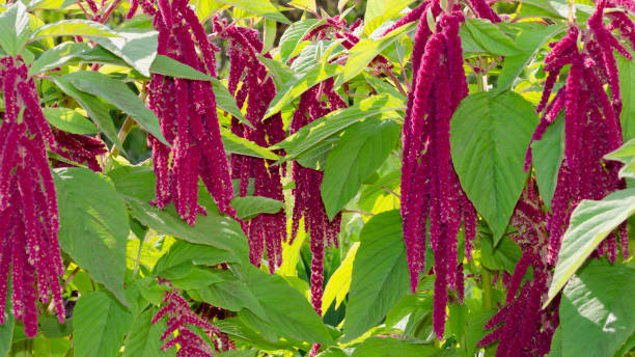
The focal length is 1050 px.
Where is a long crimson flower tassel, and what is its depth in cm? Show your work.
Location: (259, 135)
Edge pixels: (239, 27), (272, 272)
Apparent span = √((272 − 239)² + (272 − 27)²) = 247 px
Real span ≈ 30.9 cm
Depth = focal length × real span ÷ apparent span = 1050 × 30.9 ÷ 247 = 131.4 cm
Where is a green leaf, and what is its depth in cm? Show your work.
Location: (492, 153)
Edge pixels: (491, 93), (495, 244)
Apparent span = √((495 − 491)² + (244 − 93)²) = 151 px
Real span ≈ 16.0 cm
Depth = focal length × real span ÷ apparent span = 1050 × 16.0 ÷ 151 = 111.3 cm
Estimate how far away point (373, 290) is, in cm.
122.0
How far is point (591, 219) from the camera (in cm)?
96.3
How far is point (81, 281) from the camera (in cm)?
136.3
